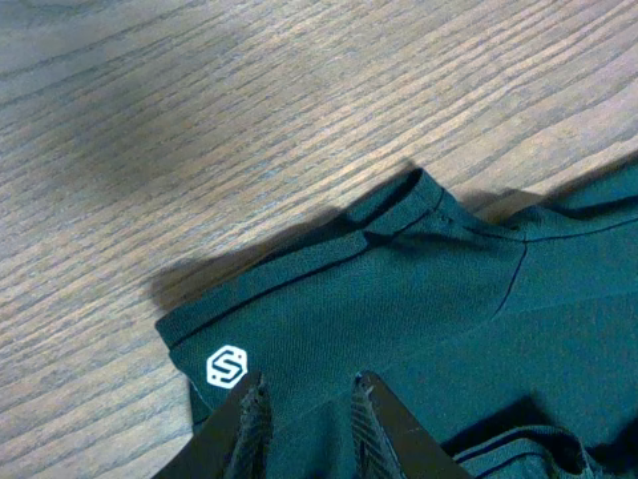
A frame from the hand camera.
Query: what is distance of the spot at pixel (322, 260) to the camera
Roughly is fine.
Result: 214 millimeters
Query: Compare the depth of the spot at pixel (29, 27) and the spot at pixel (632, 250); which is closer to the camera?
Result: The spot at pixel (29, 27)
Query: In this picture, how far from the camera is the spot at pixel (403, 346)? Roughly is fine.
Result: 222 millimeters
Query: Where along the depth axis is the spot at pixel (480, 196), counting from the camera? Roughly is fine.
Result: 233 millimeters
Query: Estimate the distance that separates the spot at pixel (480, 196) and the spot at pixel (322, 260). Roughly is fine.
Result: 93 millimeters
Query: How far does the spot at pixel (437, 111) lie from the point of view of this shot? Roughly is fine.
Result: 230 millimeters
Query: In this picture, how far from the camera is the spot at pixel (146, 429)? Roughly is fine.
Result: 205 millimeters
